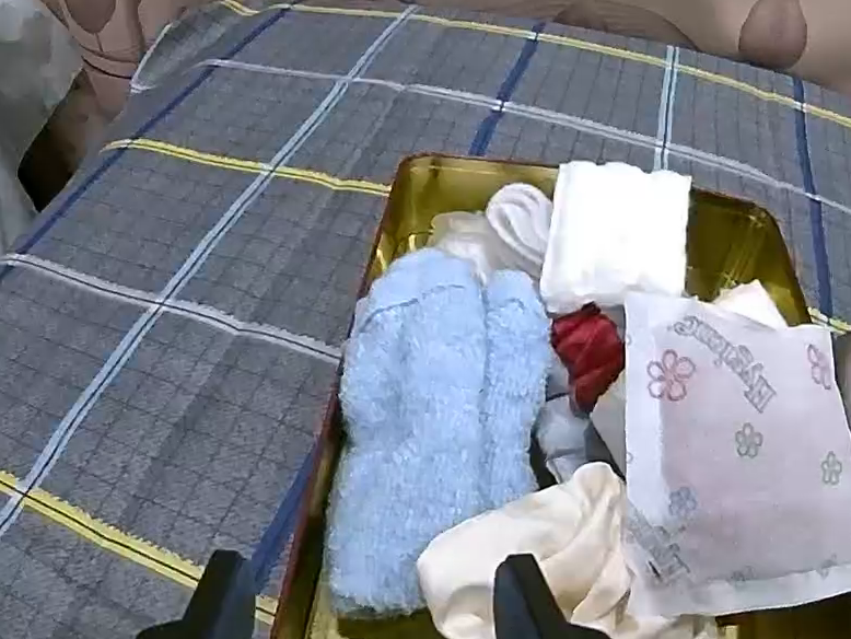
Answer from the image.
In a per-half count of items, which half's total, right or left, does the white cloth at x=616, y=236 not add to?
left
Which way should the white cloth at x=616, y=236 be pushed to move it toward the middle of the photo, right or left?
left
